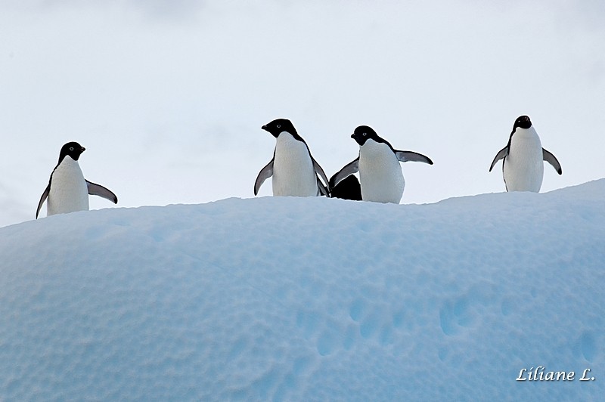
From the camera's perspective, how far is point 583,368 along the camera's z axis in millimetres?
4707

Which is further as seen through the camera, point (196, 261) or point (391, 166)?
point (391, 166)

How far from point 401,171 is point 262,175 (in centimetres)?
239

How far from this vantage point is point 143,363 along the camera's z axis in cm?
411

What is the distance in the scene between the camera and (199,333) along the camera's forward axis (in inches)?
165

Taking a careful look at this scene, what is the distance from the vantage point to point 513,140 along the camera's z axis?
14.8 m

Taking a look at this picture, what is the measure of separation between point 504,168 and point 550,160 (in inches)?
84.0

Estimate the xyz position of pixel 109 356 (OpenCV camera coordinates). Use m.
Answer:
(-0.66, 0.53, 4.16)

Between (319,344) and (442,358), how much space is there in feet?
1.52

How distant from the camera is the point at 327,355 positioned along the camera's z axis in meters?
4.22

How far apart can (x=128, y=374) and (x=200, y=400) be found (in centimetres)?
29

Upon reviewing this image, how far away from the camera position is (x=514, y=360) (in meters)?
4.54

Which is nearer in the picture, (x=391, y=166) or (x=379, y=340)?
(x=379, y=340)

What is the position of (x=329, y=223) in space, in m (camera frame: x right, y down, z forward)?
(0.12, 0.10, 5.31)

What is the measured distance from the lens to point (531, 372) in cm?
453

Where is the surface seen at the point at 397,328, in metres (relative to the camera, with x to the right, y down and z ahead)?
(0.35, 0.47, 4.51)

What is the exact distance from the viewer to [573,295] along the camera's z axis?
16.7ft

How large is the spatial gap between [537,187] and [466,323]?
10.3 m

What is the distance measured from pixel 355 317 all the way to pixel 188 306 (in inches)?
24.9

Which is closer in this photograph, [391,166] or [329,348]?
[329,348]

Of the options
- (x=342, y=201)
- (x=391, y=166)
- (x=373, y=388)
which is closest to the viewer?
(x=373, y=388)

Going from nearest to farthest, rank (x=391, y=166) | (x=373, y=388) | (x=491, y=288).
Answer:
(x=373, y=388)
(x=491, y=288)
(x=391, y=166)

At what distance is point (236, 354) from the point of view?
413 centimetres
